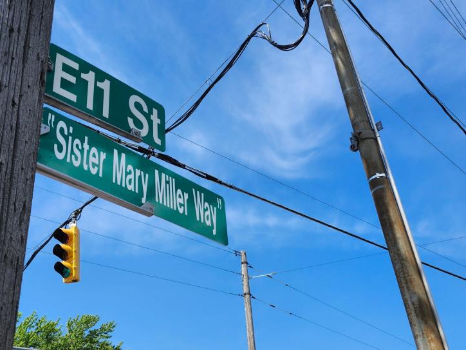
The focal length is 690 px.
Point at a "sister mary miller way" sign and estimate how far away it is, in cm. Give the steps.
Position in the image: (126, 177)
Edges: (40, 136), (225, 225)
Apparent size = sqrt((225 - 40)^2 + (225 - 136)^2) = 205 px
Real size ≈ 92.0 cm
Distance = focal length * real size / apparent size = 690 * 92.0 / 205 = 309.7 cm
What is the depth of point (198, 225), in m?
3.39
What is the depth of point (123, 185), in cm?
305.8
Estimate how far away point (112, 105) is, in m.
3.19
